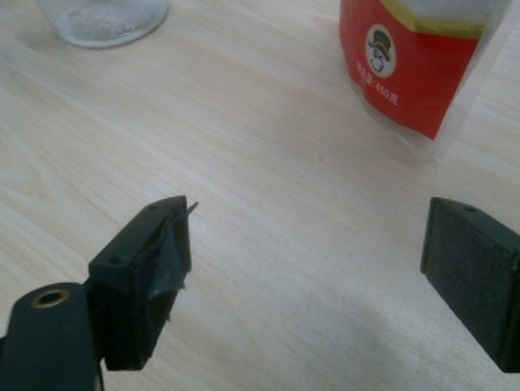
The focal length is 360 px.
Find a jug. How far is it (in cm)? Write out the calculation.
Position in the image: (102, 17)
Edge pixels: (50, 23), (159, 23)
Apparent size = 159 - 50 = 109 px
Actual size ~ 6.9 cm
Distance from the camera = focal length * actual size / apparent size = 360 * 6.9 / 109 = 22.8 cm
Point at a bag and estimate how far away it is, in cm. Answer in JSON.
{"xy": [415, 59], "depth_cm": 14.2}
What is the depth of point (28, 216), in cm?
16.4
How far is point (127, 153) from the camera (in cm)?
18.2
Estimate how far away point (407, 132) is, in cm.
18.1
